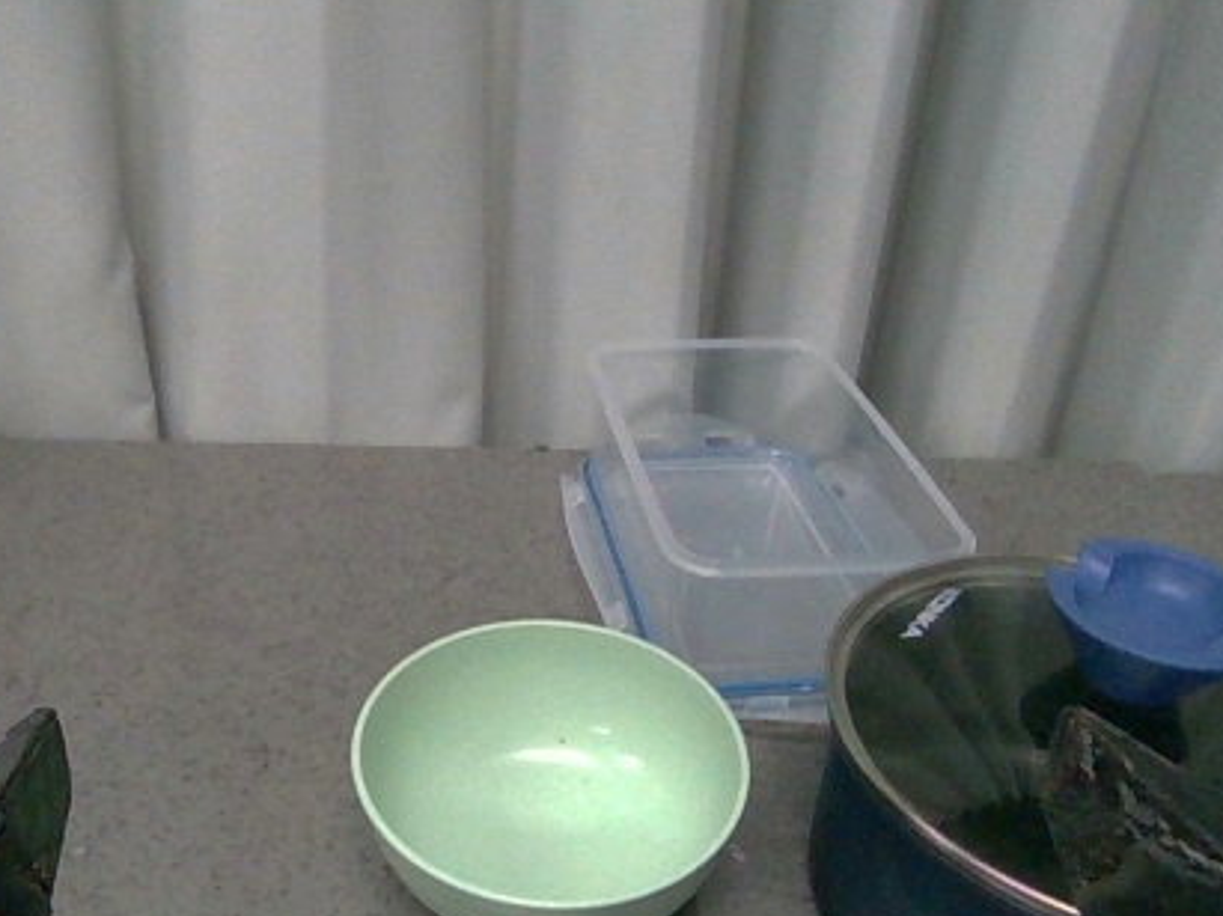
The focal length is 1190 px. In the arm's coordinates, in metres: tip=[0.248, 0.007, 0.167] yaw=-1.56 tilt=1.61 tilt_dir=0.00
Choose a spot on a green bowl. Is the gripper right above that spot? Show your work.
Green bowl: pixel (554, 786)
Going straight down, the gripper lands: below the image
Error right in the image ≈ 0.032 m
Error up in the image ≈ 0.267 m
Image right, in the arm's axes = (cos(yaw), sin(yaw)) = (cos(-1.56), sin(-1.56)) = (0.011, -1.000)
Image up, in the arm's axes = (-sin(yaw), cos(yaw)) = (1.000, 0.011)
Move = error right × image right + error up × image up = 0.032 × (0.011, -1.000) + 0.267 × (1.000, 0.011) = (0.267, -0.029) m
Goal = tip + move = (0.248, 0.007) + (0.267, -0.029) = (0.515, -0.022) m
Distance to move = √(0.267² + (-0.029)²) = 0.269 m
Lined up (within 0.02 m)? 0.269 ≥ 0.02, so no
